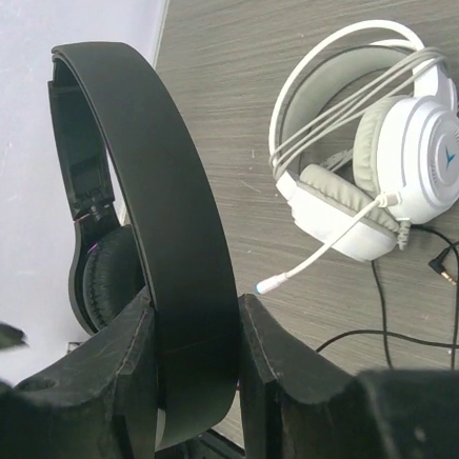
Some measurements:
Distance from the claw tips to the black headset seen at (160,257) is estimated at 4 cm.
